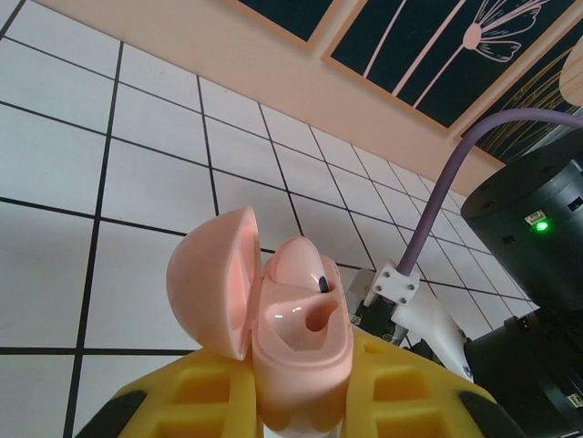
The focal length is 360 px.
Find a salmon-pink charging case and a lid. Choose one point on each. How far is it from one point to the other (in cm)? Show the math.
Salmon-pink charging case: pixel (286, 310), depth ~ 7.7 cm
Lid: pixel (215, 264), depth ~ 6.8 cm
Difference in the image plane ~ 1.7 cm
Depth difference = 7.7 - 6.8 = 0.9 cm
Total distance = sqrt(difference in the image plane**2 + depth difference**2) = sqrt(1.7**2 + 0.9**2) = 1.9 cm
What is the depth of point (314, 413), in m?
0.066
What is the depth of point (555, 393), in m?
0.170
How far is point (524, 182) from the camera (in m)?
0.160
